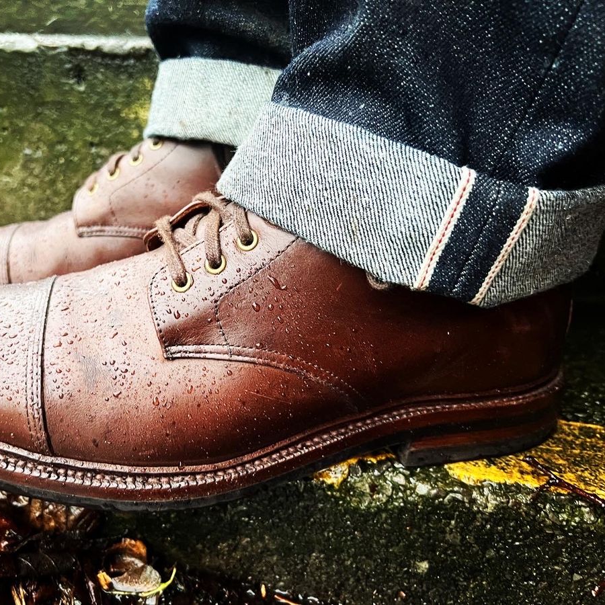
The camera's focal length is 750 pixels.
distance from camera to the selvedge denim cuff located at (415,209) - 0.271 m
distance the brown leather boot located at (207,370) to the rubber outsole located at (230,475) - 0.047 m
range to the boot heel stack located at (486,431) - 0.339 m
